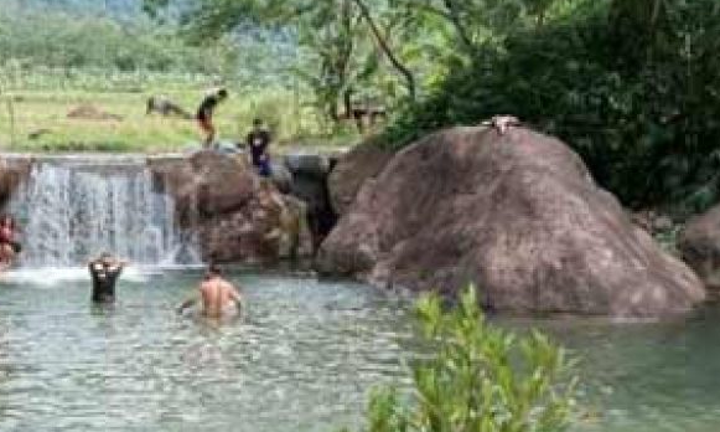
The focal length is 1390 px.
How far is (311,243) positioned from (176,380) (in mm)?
9599

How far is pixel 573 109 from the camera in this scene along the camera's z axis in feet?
69.1

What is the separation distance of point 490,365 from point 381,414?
0.88ft

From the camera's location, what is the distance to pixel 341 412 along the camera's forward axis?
1081cm

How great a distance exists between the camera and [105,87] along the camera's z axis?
4792 centimetres

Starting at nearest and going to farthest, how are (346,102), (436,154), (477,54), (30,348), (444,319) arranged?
(444,319) < (30,348) < (436,154) < (477,54) < (346,102)

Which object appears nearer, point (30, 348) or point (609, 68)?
point (30, 348)

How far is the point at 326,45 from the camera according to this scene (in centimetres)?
2722

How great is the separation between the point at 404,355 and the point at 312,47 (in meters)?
15.2

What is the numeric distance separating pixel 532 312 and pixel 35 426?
24.0 feet

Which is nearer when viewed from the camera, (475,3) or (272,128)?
(475,3)

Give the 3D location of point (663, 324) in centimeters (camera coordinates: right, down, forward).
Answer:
(328, 117, 1543)

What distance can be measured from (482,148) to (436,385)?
50.1 feet

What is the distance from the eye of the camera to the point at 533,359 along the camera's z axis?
3.21 metres

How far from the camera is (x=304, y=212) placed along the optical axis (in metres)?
21.5

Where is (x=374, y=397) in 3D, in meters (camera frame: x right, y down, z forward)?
(0.03, 0.41, 3.17)

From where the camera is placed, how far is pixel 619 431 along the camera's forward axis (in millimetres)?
10529

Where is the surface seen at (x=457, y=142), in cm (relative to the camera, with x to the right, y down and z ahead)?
(131, -99, 1881)

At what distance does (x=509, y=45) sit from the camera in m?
22.0

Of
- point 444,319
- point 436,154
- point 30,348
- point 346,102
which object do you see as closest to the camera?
point 444,319

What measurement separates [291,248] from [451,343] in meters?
17.9

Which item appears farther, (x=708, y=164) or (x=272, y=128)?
(x=272, y=128)

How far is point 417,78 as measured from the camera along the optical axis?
1105 inches
